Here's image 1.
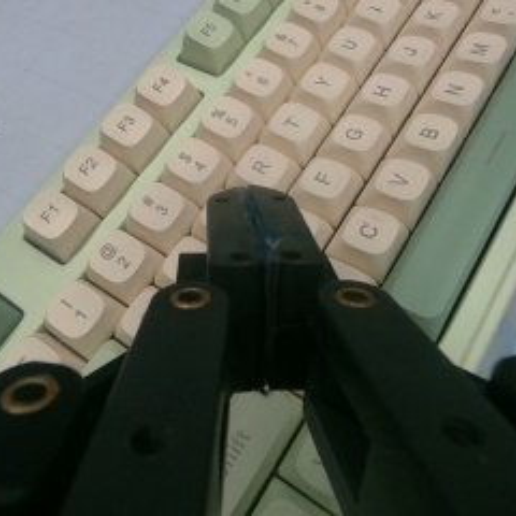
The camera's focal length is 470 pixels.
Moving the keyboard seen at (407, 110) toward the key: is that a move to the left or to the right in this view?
left

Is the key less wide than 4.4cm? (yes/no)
yes

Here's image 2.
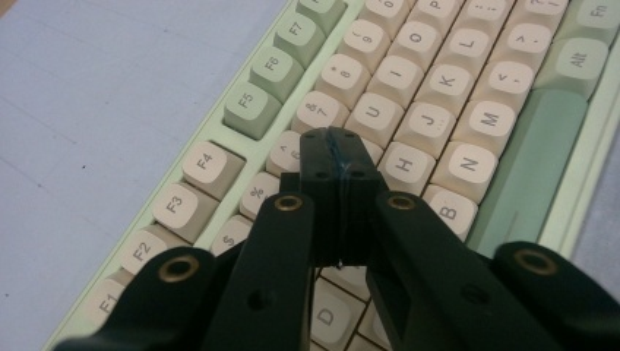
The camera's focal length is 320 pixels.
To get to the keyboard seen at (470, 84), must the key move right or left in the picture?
right

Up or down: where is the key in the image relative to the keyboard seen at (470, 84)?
down

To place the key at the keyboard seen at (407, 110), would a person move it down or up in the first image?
up

